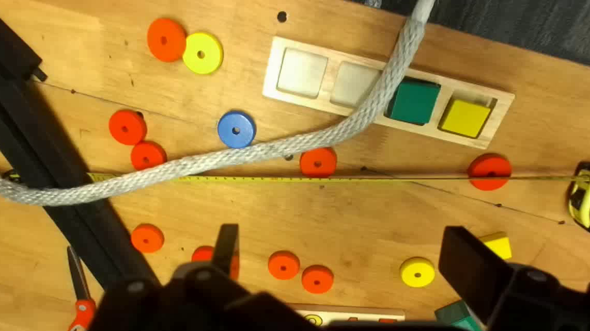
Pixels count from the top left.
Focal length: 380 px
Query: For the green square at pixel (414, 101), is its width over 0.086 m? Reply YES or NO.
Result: NO
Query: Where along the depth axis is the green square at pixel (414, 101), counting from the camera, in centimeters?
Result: 32.6
